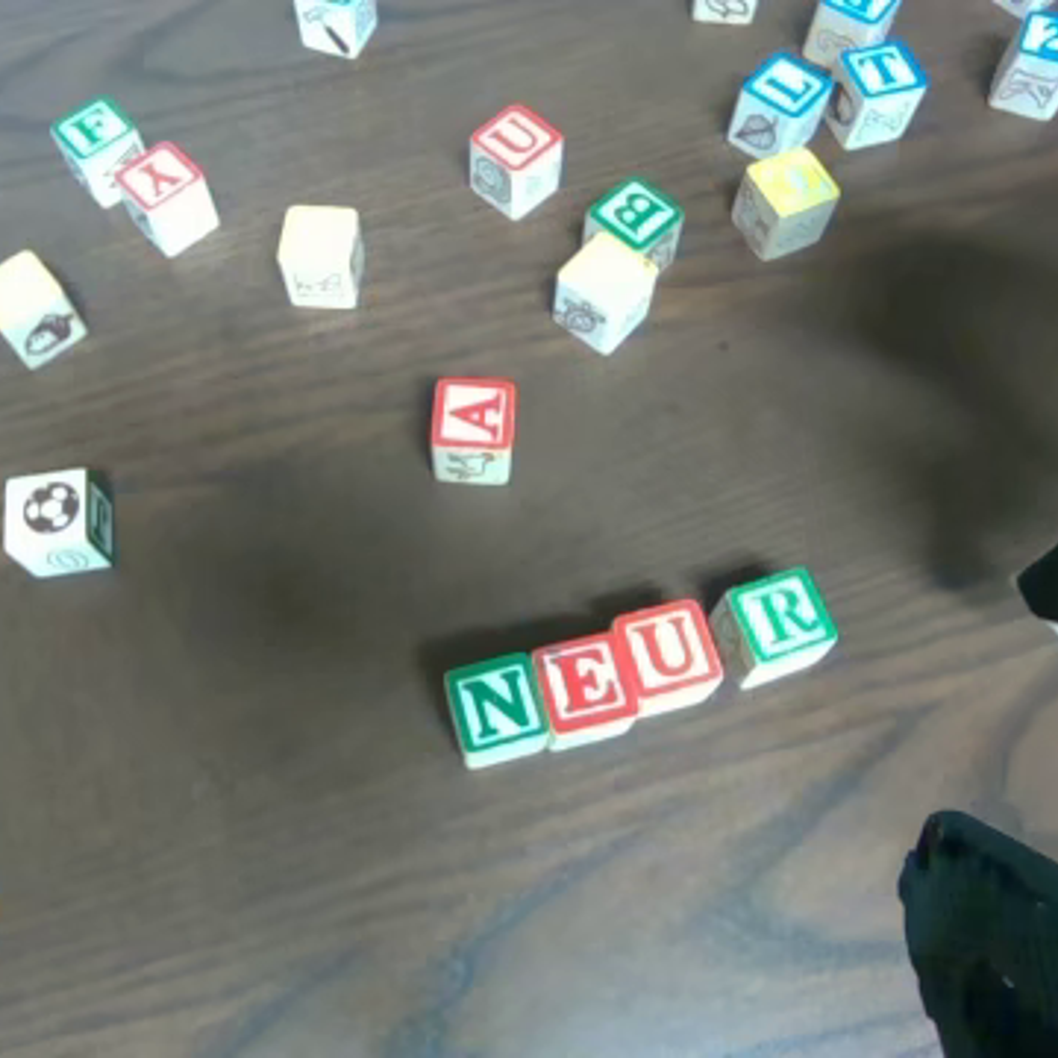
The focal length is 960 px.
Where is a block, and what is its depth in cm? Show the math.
Pixel: (19, 292)
Edge pixels: (0, 331), (61, 285)
Span in pixels = sqrt((61 - 0)^2 + (331 - 285)^2) = 76 px
Real span: about 3.1 cm
Distance = focal length * real span / span in pixels = 960 * 3.1 / 76 = 39.2 cm
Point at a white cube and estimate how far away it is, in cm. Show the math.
Pixel: (606, 280)
Edge pixels: (573, 334), (632, 250)
Span in pixels = sqrt((632 - 573)^2 + (334 - 250)^2) = 103 px
Real span: about 4.0 cm
Distance = focal length * real span / span in pixels = 960 * 4.0 / 103 = 37.3 cm
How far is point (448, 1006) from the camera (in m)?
0.31
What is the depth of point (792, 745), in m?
0.34
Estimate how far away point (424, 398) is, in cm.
39.6
